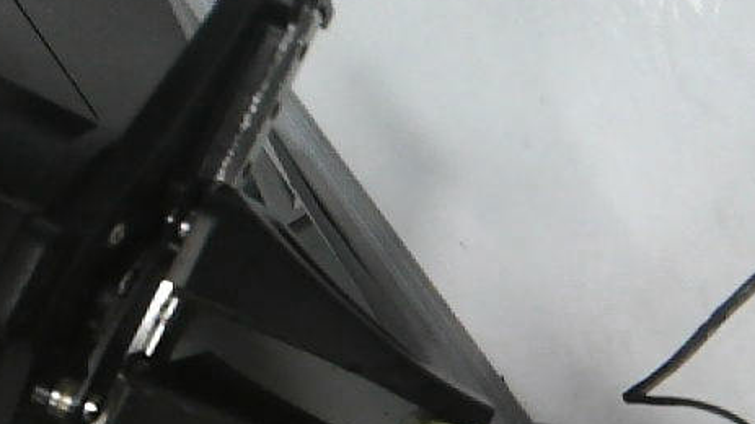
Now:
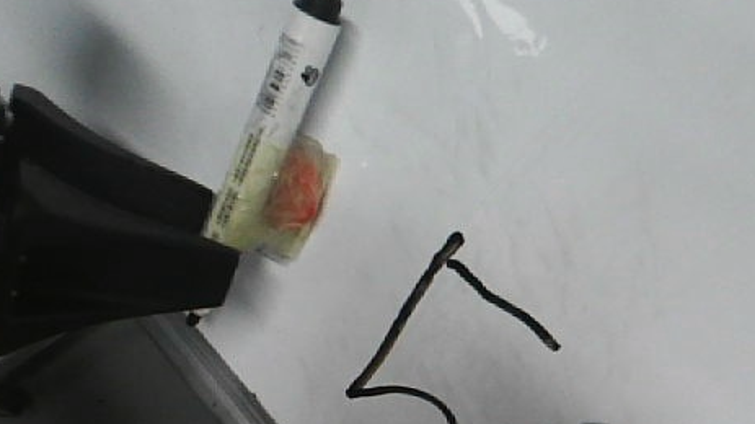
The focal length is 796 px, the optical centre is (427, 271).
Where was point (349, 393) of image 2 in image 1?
[627, 397]
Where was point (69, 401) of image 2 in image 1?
hidden
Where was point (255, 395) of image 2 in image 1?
[503, 380]
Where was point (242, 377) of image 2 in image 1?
[491, 358]
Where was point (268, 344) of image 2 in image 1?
[528, 327]
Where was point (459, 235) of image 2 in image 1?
out of view
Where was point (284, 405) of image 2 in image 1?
[540, 396]
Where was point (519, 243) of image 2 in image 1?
out of view
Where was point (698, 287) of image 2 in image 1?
out of view
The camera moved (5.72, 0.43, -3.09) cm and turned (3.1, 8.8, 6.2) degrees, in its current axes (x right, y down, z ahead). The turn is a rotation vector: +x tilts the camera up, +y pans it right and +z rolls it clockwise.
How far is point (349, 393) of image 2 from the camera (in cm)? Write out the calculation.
In image 1: (627, 397)
Lens distortion: small
Without the rotation = (627, 397) rotated by (-3.1, -8.8, -6.2) degrees = (517, 422)
Disparity in x = 517 - 349 = 168 px
Pixels from centre = 517 - 427 = 90 px
Depth = (focal length * move right - pixels from centre * move ahead) / disparity = (796 * 5.72 - 90 * (-3.09)) / 168 = (4553.12 - (-278.1)) / 168 = 4831.22 / 168 = 28.8 cm
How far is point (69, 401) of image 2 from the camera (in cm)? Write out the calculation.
In image 1: hidden, so can't triangulate
Depth by eye ≈ 123.5 cm
